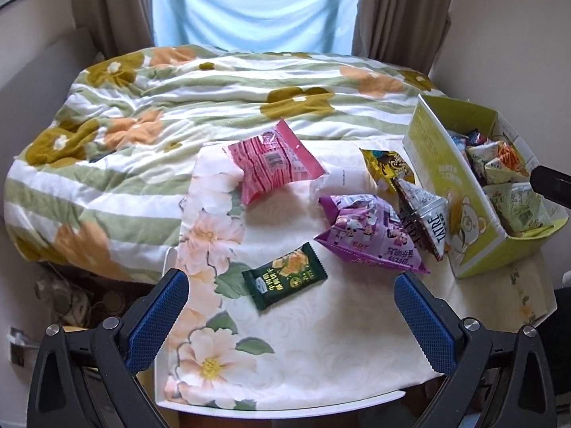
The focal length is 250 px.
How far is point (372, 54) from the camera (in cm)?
126.0
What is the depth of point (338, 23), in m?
1.228
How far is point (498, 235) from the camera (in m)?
0.215
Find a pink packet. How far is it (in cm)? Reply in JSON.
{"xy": [273, 159], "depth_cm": 33.1}
